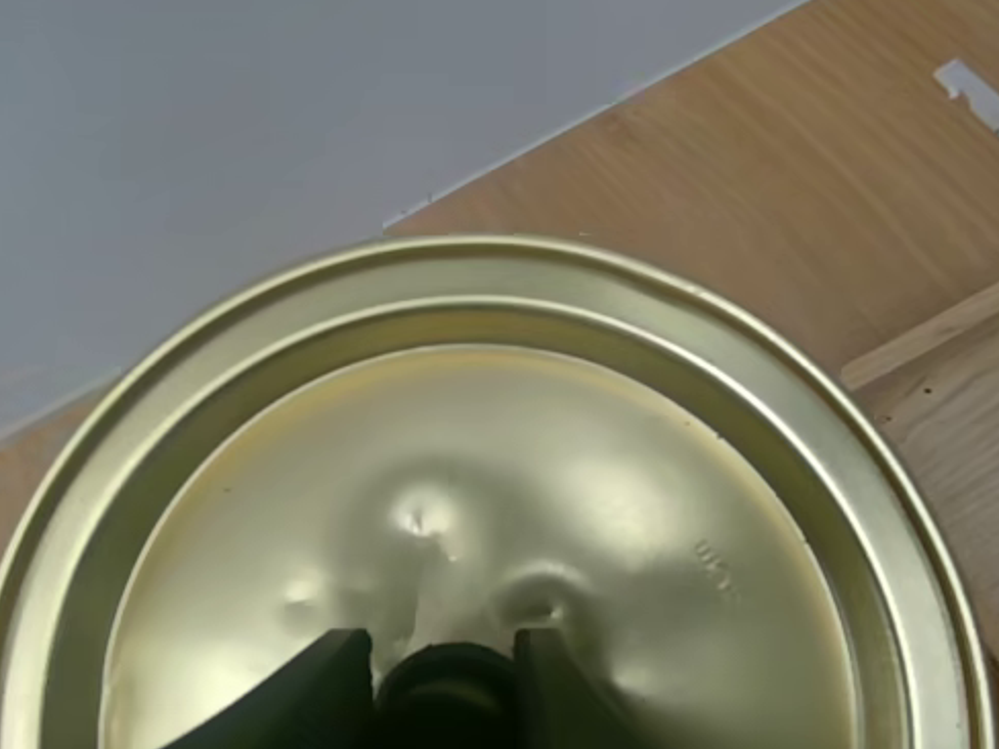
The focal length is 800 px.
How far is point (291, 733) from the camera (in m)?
0.088
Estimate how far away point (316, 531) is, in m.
0.146
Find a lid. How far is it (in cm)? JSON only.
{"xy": [465, 438], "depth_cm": 14.6}
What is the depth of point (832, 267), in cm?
27.0
